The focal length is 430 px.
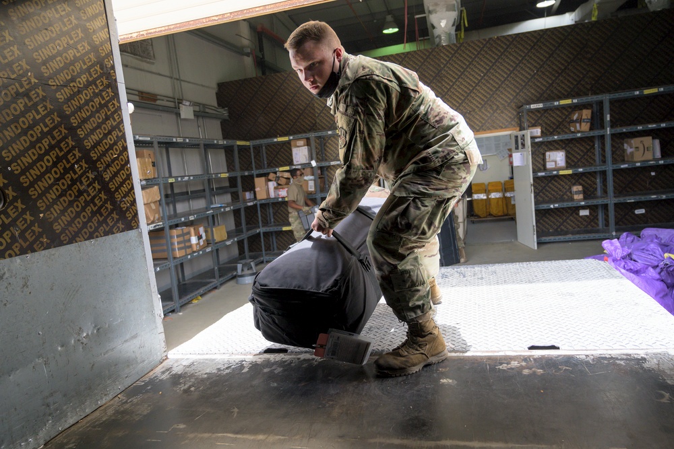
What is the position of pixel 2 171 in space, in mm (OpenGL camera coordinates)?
(-1311, 206, -1701)

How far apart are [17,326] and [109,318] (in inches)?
19.1

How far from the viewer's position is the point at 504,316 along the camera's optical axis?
2604 millimetres

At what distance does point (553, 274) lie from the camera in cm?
333

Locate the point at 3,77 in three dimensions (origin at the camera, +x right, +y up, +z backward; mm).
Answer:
(-1315, 580, -1714)

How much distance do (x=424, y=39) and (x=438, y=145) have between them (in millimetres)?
12042

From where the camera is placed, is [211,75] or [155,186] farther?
[211,75]

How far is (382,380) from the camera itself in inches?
77.2

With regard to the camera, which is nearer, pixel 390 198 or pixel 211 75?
pixel 390 198

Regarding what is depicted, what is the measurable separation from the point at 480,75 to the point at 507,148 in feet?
11.5

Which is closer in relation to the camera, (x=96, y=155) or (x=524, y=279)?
(x=96, y=155)

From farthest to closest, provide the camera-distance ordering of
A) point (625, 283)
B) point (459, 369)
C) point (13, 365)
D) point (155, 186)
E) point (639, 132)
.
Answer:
1. point (639, 132)
2. point (155, 186)
3. point (625, 283)
4. point (459, 369)
5. point (13, 365)

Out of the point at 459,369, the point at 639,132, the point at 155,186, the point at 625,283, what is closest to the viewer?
the point at 459,369

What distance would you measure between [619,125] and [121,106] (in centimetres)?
781

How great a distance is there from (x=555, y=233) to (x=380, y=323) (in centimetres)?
598

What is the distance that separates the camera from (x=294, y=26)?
11.1m

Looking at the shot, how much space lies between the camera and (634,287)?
284 centimetres

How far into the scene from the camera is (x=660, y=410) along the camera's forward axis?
4.91ft

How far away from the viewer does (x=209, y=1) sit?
247cm

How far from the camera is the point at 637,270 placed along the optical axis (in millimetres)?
3969

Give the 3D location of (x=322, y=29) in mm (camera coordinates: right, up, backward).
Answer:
(-64, 854, -1904)

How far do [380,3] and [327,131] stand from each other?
4144 millimetres

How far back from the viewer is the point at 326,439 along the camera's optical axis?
1.55m
